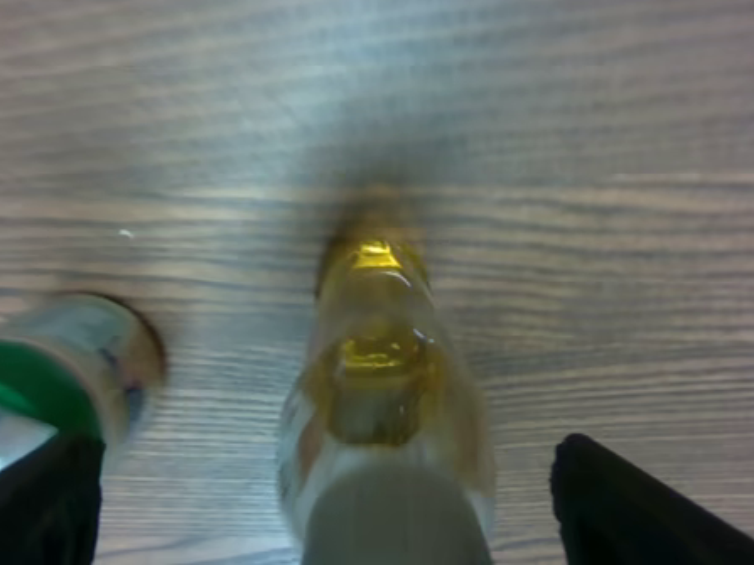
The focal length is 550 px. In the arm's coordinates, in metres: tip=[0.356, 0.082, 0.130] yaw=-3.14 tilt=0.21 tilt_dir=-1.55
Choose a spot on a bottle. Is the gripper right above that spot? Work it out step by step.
Bottle: at (66, 365)
Where the gripper would land: (343, 278)
Offset right in the picture ≈ -0.089 m
Offset up in the picture ≈ -0.017 m
Picture right, in the arm's axes = (cos(yaw), sin(yaw)) = (cos(-3.14), sin(-3.14)) = (-1.000, -0.002)
Picture up, in the arm's axes = (-sin(yaw), cos(yaw)) = (0.002, -1.000)
Move = offset right × picture right + offset up × picture up = -0.089 × (-1.000, -0.002) + (-0.017) × (0.002, -1.000) = (0.089, 0.017) m
Goal = tip + move = (0.356, 0.082) + (0.089, 0.017) = (0.445, 0.099) m
Distance to move = √(0.089² + 0.017²) = 0.091 m
Lined up (within 0.02 m)? 0.091 ≥ 0.02, so no
